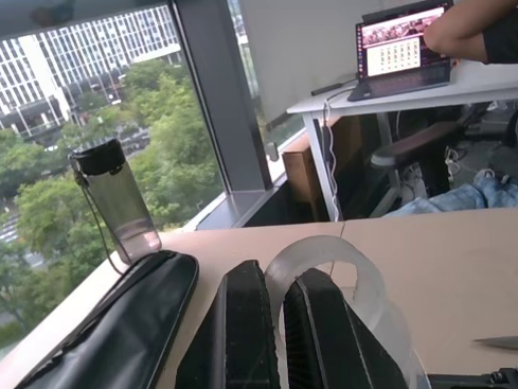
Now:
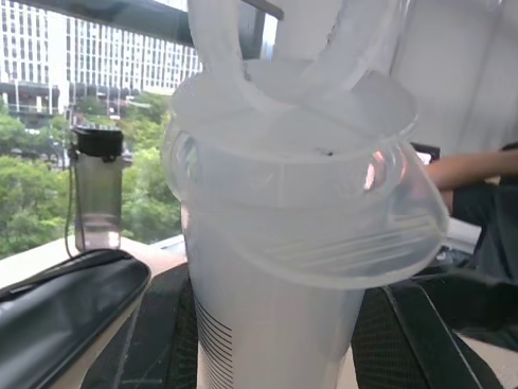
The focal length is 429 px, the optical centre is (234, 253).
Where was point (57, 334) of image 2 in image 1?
[135, 357]
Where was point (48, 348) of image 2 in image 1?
[130, 374]
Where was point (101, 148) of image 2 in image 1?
[104, 164]
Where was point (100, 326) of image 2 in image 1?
[169, 336]
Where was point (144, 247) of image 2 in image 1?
[187, 231]
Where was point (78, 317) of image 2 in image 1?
[147, 334]
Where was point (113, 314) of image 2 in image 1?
[177, 318]
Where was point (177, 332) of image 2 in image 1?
on the gripper
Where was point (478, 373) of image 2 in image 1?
on the gripper
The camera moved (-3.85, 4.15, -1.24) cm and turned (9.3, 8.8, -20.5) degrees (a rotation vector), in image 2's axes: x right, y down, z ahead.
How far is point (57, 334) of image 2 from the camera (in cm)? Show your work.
Match in image 1: (135, 357)
Lens distortion: small
Without the rotation = (135, 357) rotated by (-9.3, -8.8, 20.5) degrees = (10, 382)
Disparity in y = 382 - 334 = 48 px
Pixels from centre = 382 - 253 = 129 px
Depth = (focal length * move down - pixels from centre * move ahead) / disparity = (429 * 4.15 - 129 * (-1.24)) / 48 = (1780.35 - (-159.96)) / 48 = 1940.31 / 48 = 40.4 cm
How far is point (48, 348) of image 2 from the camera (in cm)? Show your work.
Match in image 1: (130, 374)
Lens distortion: small
Without the rotation = (130, 374) rotated by (-9.3, -8.8, 20.5) degrees = (-4, 399)
Disparity in x = -4 - 48 = -52 px
Pixels from centre = -4 - 234 = -238 px
Depth = (focal length * move right - pixels from centre * move ahead) / disparity = (429 * (-3.85) - (-238) * (-1.24)) / (-52) = (-1651.65 - 295.12) / (-52) = -1946.77 / (-52) = 37.4 cm
